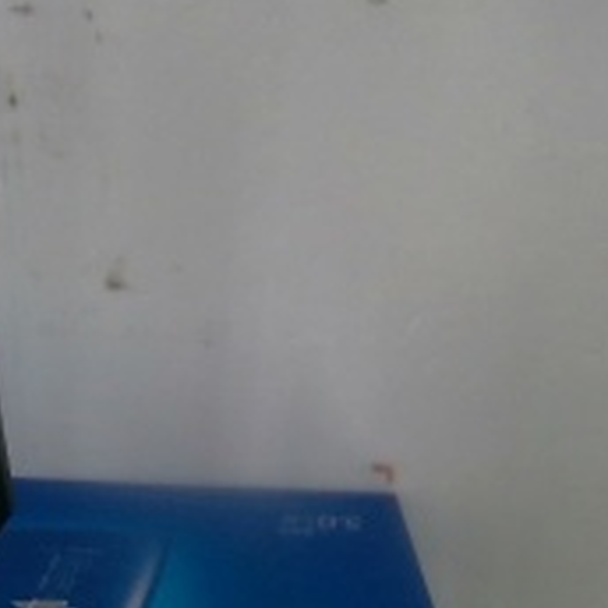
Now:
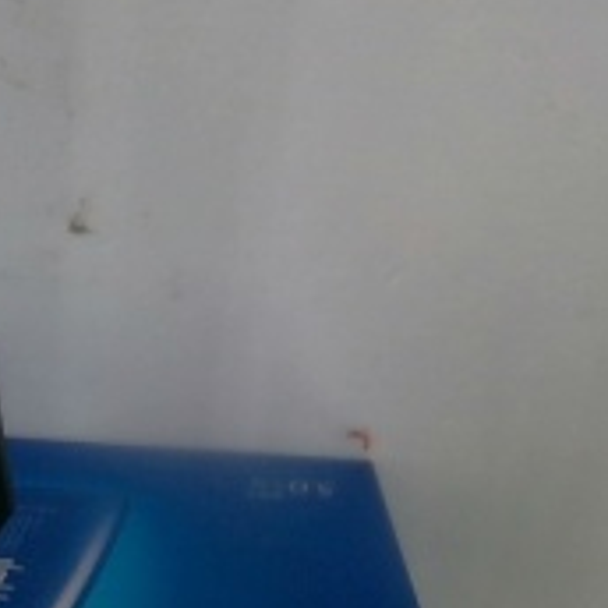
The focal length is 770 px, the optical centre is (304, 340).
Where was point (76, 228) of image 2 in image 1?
[112, 284]
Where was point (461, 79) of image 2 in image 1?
[468, 133]
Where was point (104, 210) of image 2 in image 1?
[138, 267]
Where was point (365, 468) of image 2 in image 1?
[390, 501]
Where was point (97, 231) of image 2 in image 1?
[131, 287]
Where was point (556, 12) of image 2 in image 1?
[556, 67]
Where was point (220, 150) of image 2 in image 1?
[245, 207]
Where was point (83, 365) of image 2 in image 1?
[121, 411]
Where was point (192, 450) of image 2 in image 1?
[226, 487]
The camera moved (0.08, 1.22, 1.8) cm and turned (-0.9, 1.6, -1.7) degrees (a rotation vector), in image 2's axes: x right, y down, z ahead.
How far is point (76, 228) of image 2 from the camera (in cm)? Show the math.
Match in image 1: (112, 284)
Lens distortion: small
Corrected for the turn = (112, 284) rotated by (0.9, -1.6, 1.7) degrees = (91, 265)
Disparity in y = 265 - 228 = 37 px
Pixels from centre = 265 - 340 = -75 px
Depth = (focal length × move down - pixels from centre × move ahead) / disparity = (770 × 1.22 - (-75) × 1.8) / 37 = (939.4 - (-135)) / 37 = 1074.4 / 37 = 29.0 cm
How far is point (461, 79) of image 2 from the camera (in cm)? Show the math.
Match in image 1: (468, 133)
Lens distortion: small
Corrected for the turn = (468, 133) rotated by (0.9, -1.6, 1.7) degrees = (453, 126)
Disparity in y = 126 - 79 = 47 px
Pixels from centre = 126 - 340 = -214 px
Depth = (focal length × move down - pixels from centre × move ahead) / disparity = (770 × 1.22 - (-214) × 1.8) / 47 = (939.4 - (-385.2)) / 47 = 1324.6 / 47 = 28.2 cm
